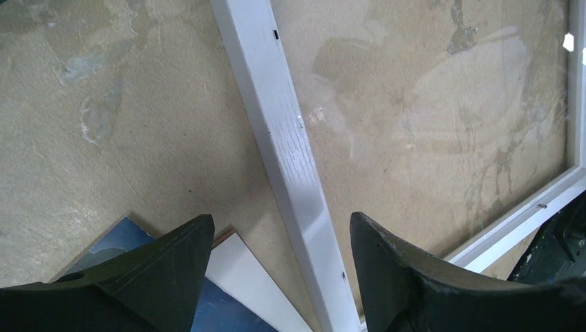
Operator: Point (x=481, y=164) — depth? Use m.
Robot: ~0.26 m.
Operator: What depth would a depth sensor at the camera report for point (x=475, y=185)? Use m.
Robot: ~0.26 m.
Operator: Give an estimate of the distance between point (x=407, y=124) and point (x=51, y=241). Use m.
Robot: ~0.22 m.
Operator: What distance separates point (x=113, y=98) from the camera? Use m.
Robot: ~0.13 m.
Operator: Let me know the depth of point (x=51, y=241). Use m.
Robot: ~0.13 m.
